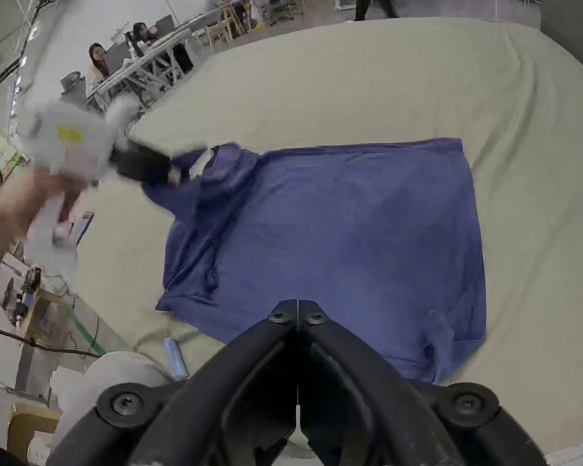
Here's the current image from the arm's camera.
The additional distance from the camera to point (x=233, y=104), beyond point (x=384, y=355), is 0.432m.
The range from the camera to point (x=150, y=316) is 0.389m.
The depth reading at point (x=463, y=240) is 0.280m.
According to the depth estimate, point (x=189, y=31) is 1.124m from the camera.
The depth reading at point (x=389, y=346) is 0.259m.
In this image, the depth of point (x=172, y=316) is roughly 0.380m.
